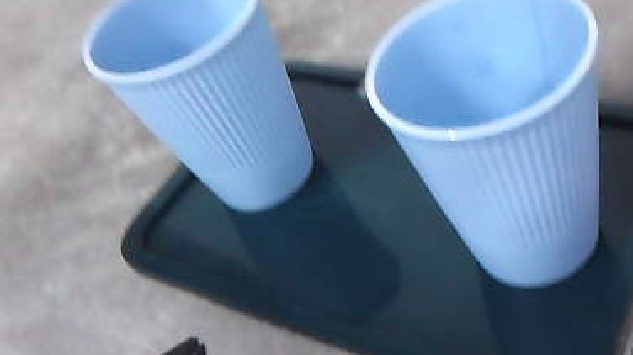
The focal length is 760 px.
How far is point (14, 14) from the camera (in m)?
0.626
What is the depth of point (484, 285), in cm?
32.7
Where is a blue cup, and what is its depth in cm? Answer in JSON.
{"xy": [244, 143], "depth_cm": 35.6}
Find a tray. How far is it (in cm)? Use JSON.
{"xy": [357, 264], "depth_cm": 35.4}
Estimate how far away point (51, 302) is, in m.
0.398
